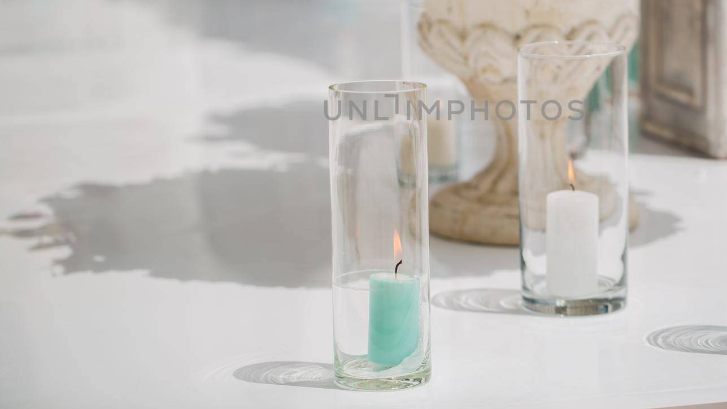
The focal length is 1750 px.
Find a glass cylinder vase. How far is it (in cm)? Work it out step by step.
Position in the image: (381, 235)
Edge pixels: (375, 81), (383, 387)
Size in the image = sqrt((383 - 375)**2 + (387 - 81)**2) = 306 px
Physical size ~ 24.7 cm
Depth = focal length * physical size / size in the image = 1750 * 24.7 / 306 = 141.3 cm
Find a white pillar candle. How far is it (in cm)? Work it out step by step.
Position in the image: (571, 243)
Edge pixels: (570, 297), (572, 190)
Size in the image = sqrt((572 - 570)**2 + (297 - 190)**2) = 107 px
Physical size ~ 9.6 cm
Depth = focal length * physical size / size in the image = 1750 * 9.6 / 107 = 157.0 cm
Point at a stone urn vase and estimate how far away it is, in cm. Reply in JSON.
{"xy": [514, 11], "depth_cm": 177.4}
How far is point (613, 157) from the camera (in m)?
1.60
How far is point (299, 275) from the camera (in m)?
1.76
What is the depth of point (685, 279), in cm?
170.7
